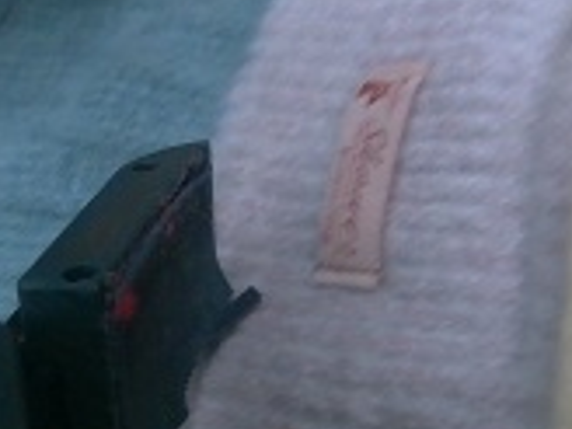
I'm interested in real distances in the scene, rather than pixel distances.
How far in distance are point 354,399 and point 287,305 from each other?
0.016 m

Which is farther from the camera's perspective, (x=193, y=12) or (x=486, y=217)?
(x=193, y=12)

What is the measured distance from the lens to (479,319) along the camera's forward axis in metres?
0.091

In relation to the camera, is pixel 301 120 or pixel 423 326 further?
pixel 301 120

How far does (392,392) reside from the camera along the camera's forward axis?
0.303 feet

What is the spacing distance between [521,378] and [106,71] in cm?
11.3

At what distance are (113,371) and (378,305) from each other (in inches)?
1.44

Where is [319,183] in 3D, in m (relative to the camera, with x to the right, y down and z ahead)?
(0.005, -0.005, 0.109)

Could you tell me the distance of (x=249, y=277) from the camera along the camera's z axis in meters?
0.108

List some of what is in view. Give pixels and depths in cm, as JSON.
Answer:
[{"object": "small sewn label", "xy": [364, 172], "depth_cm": 10.4}]

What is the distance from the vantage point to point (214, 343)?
0.348 feet

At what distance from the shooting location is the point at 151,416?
3.11 inches

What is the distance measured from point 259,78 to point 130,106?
0.114 feet

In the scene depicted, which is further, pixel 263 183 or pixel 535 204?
pixel 263 183

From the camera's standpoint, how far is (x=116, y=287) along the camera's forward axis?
73 mm

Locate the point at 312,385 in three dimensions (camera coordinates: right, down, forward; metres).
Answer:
(0.004, 0.022, 0.097)

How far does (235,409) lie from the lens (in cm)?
10.2

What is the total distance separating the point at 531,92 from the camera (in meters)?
0.097
